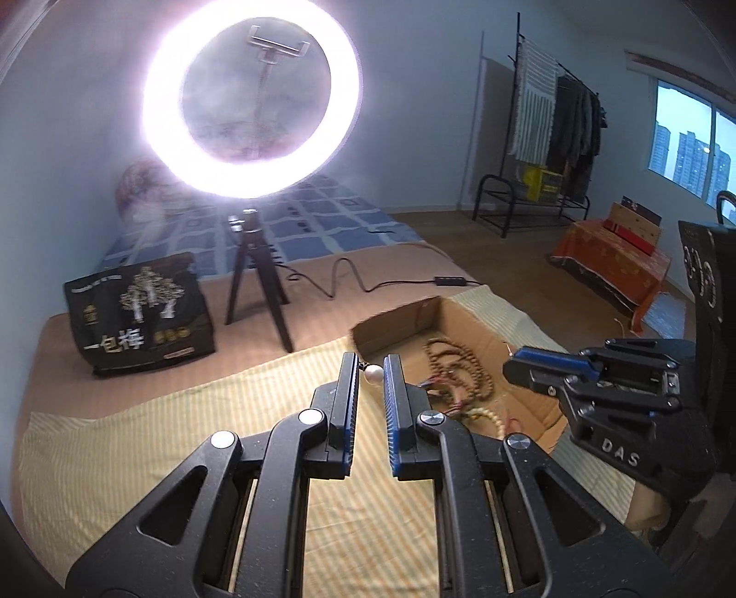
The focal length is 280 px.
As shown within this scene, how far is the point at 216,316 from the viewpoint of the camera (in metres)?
0.431

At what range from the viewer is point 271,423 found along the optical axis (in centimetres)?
28.3

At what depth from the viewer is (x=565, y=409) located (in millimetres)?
102

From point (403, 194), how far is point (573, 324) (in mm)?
1367

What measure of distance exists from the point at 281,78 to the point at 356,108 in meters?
0.107

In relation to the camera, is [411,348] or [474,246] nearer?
[411,348]

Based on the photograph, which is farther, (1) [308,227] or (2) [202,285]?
(1) [308,227]

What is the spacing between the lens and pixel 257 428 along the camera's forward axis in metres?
0.275

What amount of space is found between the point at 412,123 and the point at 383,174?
1.339 feet

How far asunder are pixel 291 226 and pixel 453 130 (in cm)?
157.1

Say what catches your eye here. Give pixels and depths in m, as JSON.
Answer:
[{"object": "black tripod", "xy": [269, 285], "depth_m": 0.364}, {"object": "orange-covered stand", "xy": [612, 267], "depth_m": 1.116}, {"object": "white pearl bead", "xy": [374, 375], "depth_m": 0.138}, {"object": "clothes rack", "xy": [552, 138], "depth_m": 1.633}, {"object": "open cardboard box", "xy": [465, 318], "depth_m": 0.382}, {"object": "black printed bag", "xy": [138, 313], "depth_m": 0.288}]

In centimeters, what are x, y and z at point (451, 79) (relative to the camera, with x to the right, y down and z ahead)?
(57.0, -145.3, 149.9)

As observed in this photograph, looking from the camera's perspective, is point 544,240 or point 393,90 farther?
point 544,240

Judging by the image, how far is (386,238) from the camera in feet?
2.495

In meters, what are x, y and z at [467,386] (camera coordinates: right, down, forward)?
(0.128, 0.125, 0.339)

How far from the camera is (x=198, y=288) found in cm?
32.9

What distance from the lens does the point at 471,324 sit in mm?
375

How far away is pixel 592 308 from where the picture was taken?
3.682 feet
